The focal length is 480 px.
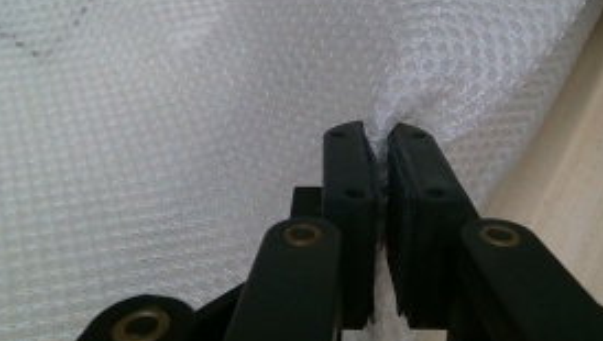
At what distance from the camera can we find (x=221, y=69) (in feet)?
0.567

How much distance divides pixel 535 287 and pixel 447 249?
2.0 cm

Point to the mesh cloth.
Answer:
(205, 64)

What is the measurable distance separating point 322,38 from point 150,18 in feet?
0.250

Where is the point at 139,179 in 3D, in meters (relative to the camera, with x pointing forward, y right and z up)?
(0.168, -0.055, -0.003)

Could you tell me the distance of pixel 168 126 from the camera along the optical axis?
0.173 metres

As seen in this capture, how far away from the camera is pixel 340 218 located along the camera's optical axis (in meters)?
0.083

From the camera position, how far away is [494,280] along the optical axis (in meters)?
0.062

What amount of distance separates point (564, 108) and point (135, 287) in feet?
0.481

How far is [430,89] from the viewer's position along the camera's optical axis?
11.1 cm

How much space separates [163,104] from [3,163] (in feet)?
0.192

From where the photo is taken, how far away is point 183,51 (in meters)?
0.180

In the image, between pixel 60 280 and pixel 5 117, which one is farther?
pixel 5 117

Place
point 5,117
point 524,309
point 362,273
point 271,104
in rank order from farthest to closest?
point 5,117 → point 271,104 → point 362,273 → point 524,309

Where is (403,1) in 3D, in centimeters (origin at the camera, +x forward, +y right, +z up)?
(12.4, 2.7, 4.5)

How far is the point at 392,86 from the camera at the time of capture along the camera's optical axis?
112mm

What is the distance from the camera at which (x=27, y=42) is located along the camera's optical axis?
0.617 ft

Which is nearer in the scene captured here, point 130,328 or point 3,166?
point 130,328
